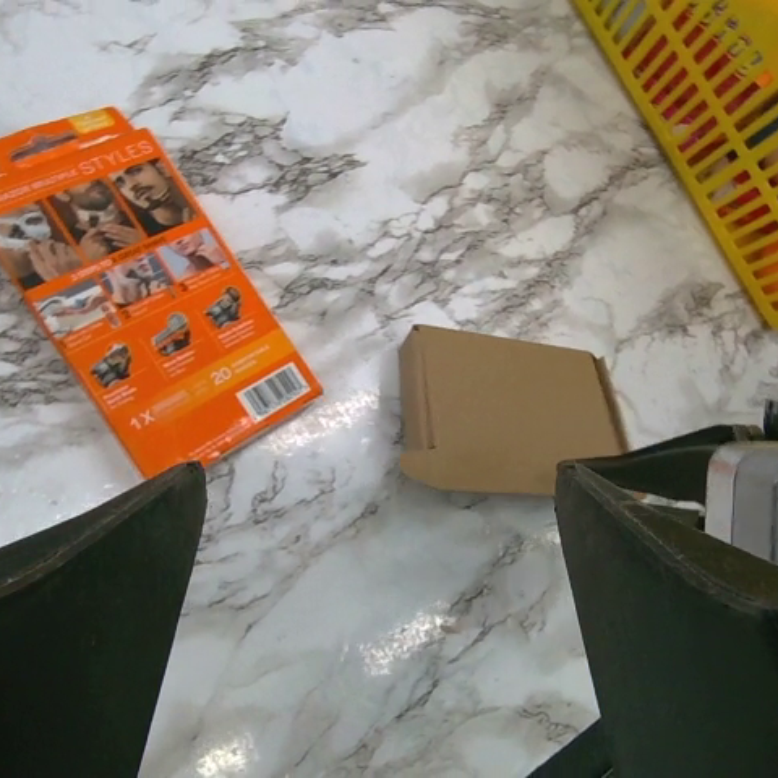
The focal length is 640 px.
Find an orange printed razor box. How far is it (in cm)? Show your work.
Pixel: (78, 201)
Endpoints: (30, 129), (239, 443)
Size in the image = √((239 − 30)² + (443 − 129)²) = 377 px
True size ≈ 20.1 cm
Depth = focal length × true size ÷ size in the image = 640 × 20.1 ÷ 377 = 34.1 cm
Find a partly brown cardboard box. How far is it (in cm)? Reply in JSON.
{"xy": [500, 409], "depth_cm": 36.8}
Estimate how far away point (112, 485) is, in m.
0.314
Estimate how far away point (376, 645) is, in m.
0.340
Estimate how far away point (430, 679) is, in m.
0.346
